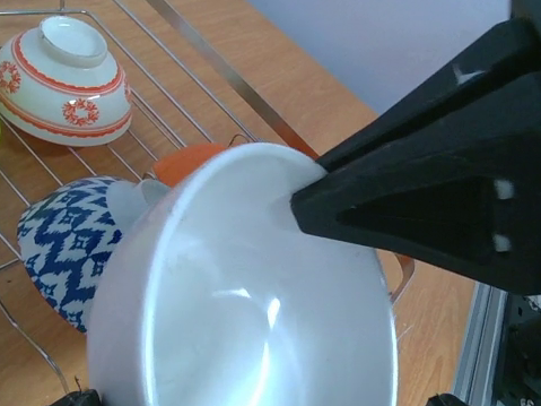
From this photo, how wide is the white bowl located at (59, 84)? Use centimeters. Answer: Approximately 9.7 cm.
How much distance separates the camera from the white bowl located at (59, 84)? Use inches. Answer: 13.0 in.
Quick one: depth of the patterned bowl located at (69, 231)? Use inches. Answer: It's roughly 8.3 in from the lens.
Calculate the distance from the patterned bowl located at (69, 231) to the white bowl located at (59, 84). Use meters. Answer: Roughly 0.178 m in a straight line.
